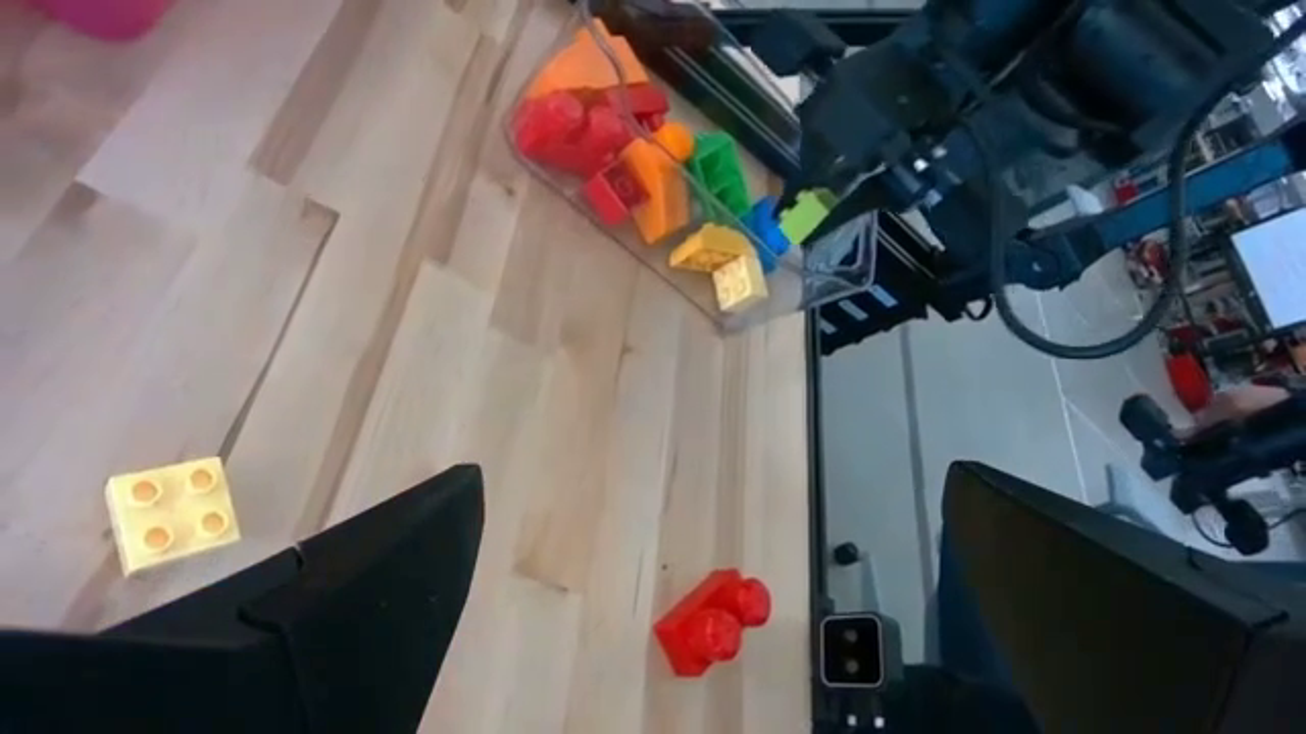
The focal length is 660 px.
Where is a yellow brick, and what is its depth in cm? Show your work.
Location: (172, 512)
Edges: (160, 468), (182, 557)
Apparent size = √((182 - 160)² + (557 - 468)²) = 92 px
Physical size ≈ 3.1 cm
Depth = focal length · physical size / apparent size = 660 · 3.1 / 92 = 22.2 cm
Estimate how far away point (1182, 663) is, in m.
0.064
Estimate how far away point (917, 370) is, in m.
2.583
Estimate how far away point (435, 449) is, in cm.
31.4
